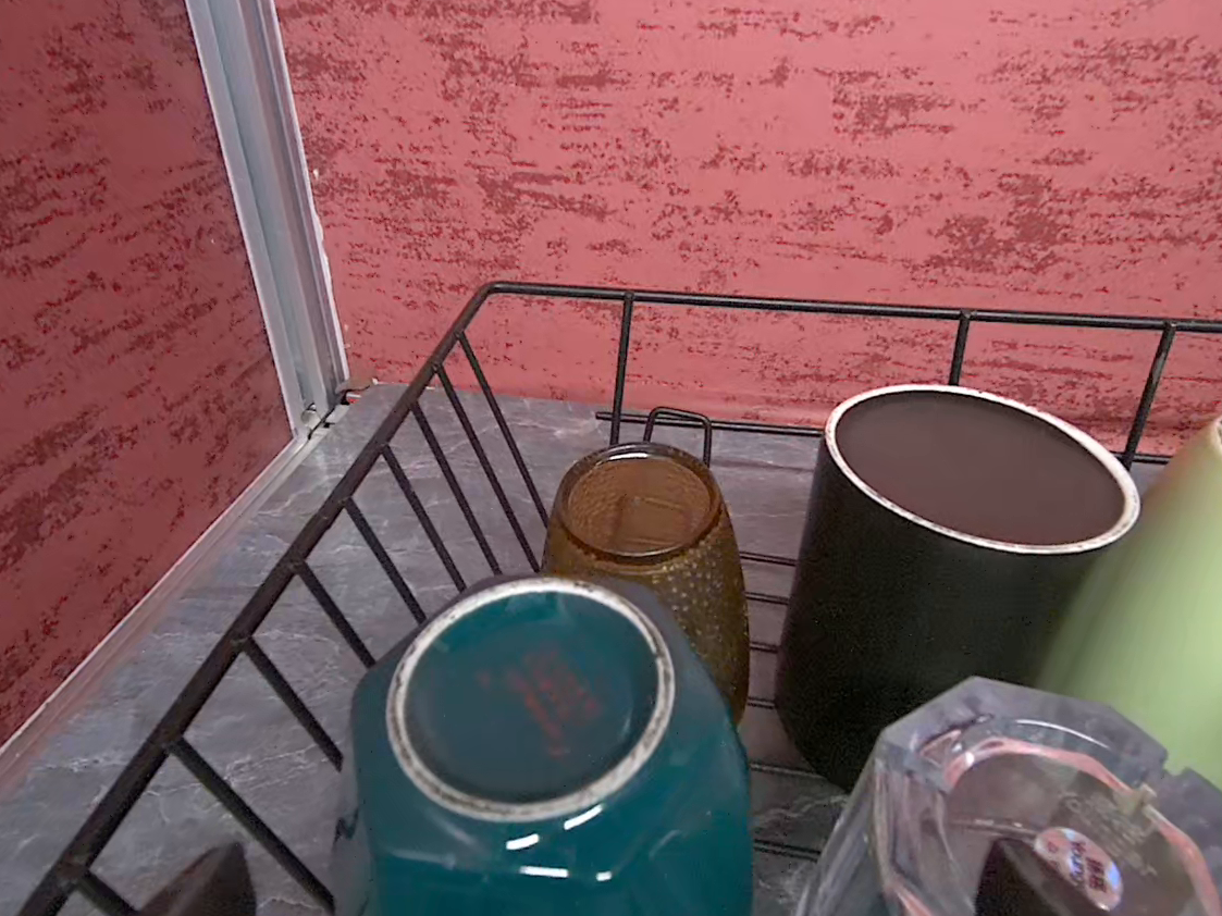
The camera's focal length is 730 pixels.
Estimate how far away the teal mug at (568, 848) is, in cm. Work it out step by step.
Real size ≈ 6.3 cm
Endpoints: (335, 848), (752, 848)
Size in the image = 752 - 335 = 417 px
Depth = focal length · real size / size in the image = 730 · 6.3 / 417 = 11.0 cm
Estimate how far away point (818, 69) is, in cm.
38.2
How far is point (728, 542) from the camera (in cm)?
20.8
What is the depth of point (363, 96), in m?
0.434
